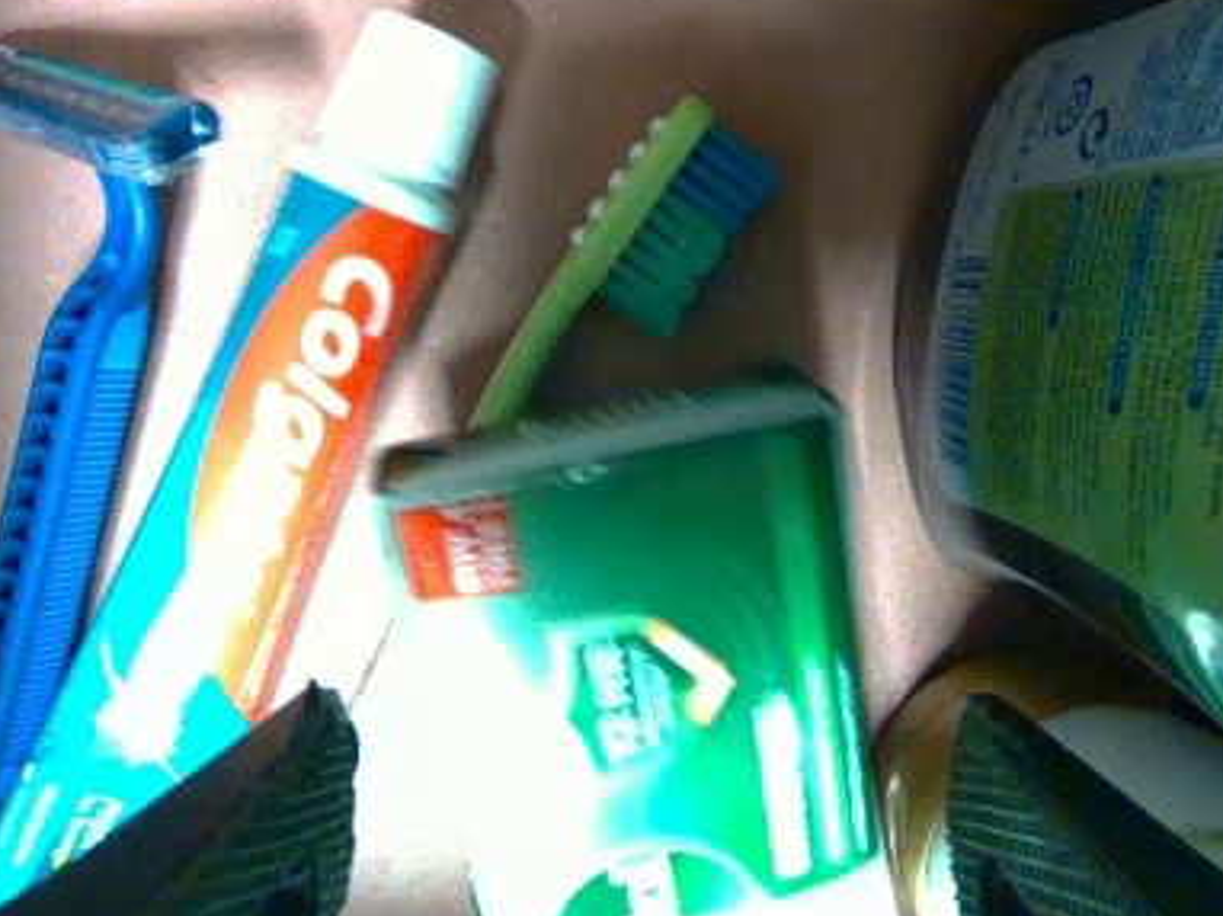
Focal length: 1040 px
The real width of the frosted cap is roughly 0.7 inches.
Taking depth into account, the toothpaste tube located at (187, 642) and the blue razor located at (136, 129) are 2.6 inches apart.
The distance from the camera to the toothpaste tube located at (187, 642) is 5.3 inches.
